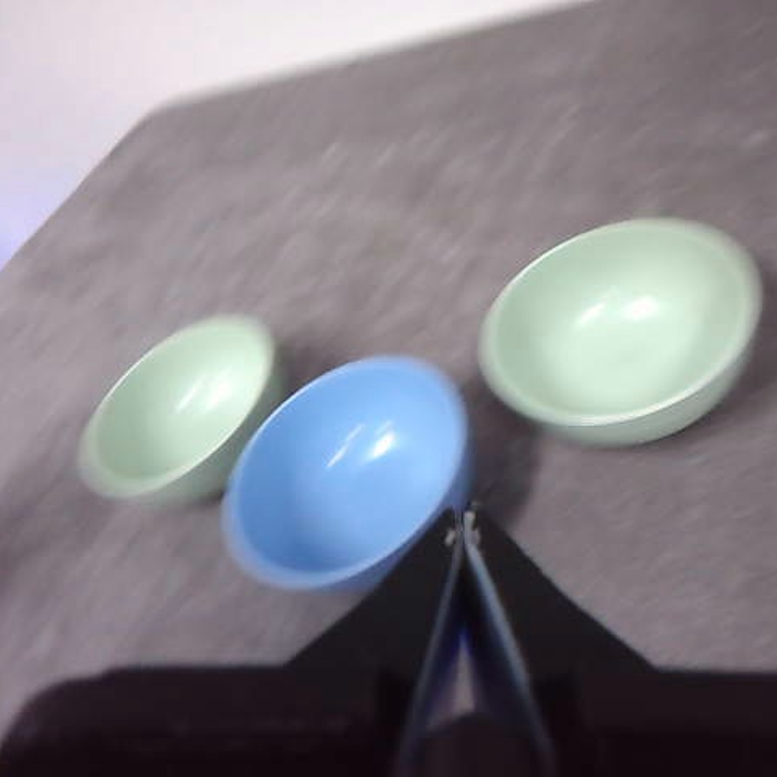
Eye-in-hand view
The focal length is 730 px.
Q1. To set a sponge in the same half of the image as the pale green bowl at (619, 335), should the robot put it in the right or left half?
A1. right

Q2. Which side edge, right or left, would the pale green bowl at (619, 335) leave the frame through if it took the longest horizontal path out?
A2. left

